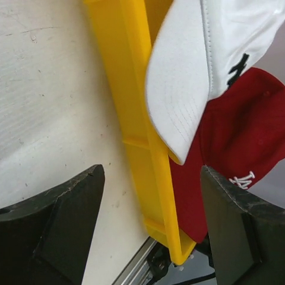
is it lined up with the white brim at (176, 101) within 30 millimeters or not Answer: yes
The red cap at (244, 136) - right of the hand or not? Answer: yes
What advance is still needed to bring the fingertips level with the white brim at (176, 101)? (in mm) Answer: about 63 millimeters
